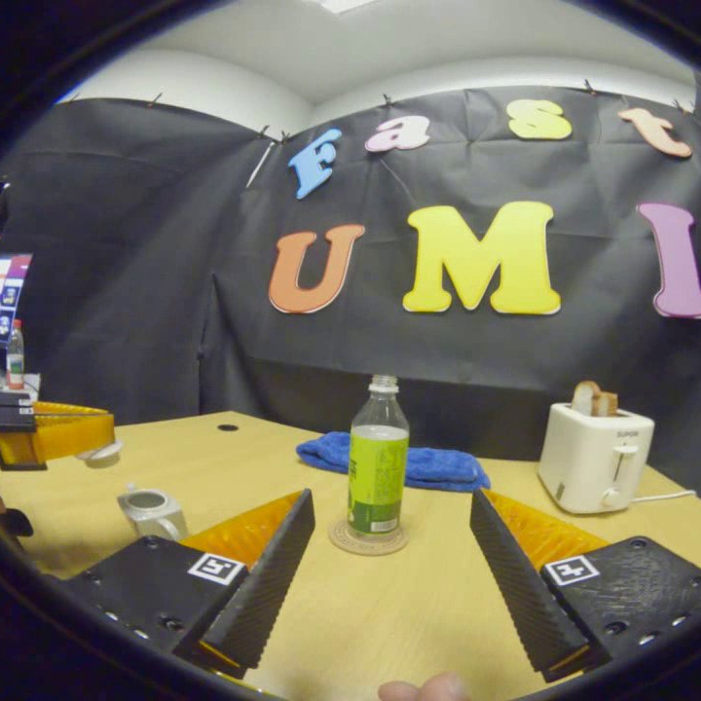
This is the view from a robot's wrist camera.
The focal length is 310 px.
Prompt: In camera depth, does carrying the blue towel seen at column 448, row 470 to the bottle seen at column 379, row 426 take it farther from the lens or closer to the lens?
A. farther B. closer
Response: B. closer

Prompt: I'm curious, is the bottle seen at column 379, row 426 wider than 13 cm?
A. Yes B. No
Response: B. No

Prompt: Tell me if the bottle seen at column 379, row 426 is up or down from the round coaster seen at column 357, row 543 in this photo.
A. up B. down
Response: A. up

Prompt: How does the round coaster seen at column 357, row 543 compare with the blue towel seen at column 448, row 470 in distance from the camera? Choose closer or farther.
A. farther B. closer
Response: B. closer

